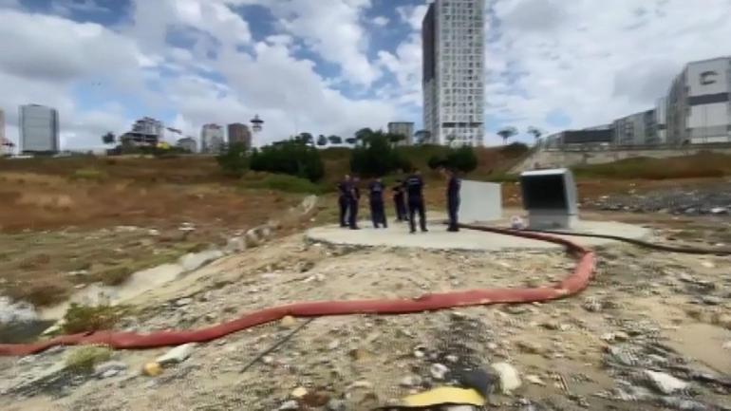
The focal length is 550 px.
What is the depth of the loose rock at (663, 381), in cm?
384.6
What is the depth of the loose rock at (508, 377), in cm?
402.3
